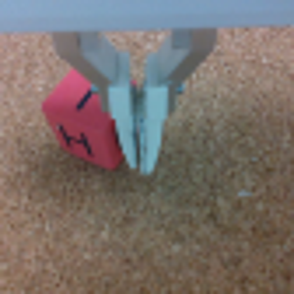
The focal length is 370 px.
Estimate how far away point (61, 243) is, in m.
0.175
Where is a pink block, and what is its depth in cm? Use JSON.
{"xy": [78, 120], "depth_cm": 16.2}
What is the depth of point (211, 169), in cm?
19.2
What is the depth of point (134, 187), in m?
0.188
